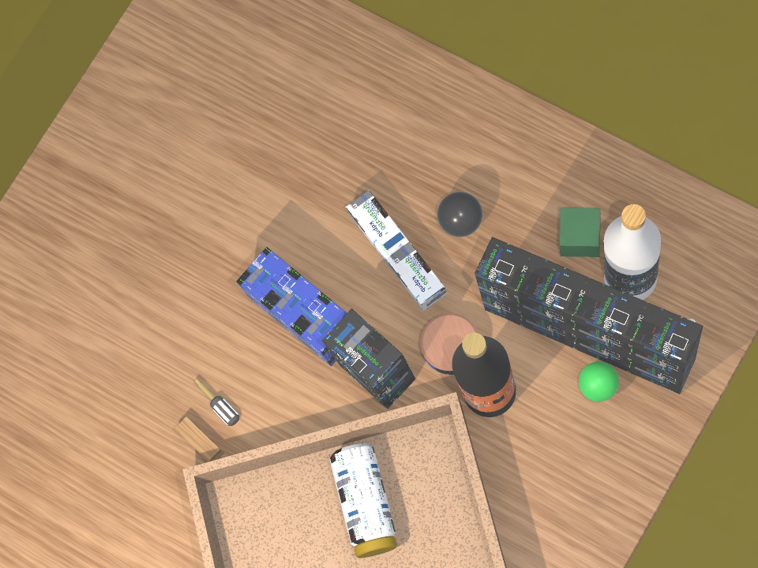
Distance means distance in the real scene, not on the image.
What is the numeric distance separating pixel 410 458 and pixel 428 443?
3.3 centimetres

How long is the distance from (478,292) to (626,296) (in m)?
0.300

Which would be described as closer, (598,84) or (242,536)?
(242,536)

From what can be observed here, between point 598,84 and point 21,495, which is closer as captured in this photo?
point 21,495

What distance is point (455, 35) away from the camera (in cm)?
350.3

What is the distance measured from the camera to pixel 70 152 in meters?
2.626

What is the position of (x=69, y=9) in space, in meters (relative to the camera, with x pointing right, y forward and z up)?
(-0.661, 3.633, 0.585)

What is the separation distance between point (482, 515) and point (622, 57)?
1.405 m

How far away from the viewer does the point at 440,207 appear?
2472 millimetres

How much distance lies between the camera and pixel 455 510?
2.404 m

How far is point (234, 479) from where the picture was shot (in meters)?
2.456

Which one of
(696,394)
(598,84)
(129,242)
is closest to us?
(696,394)

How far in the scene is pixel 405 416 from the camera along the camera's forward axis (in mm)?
2378

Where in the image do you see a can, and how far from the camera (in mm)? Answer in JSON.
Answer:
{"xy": [444, 340], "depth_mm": 2437}

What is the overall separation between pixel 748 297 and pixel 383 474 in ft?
1.897

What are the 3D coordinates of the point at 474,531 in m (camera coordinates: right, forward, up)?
(0.134, 2.393, -0.347)

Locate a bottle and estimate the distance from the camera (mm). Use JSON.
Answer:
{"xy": [632, 253], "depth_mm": 2250}

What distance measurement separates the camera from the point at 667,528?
3.191 metres

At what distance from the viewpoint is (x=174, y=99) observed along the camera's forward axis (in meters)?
2.627
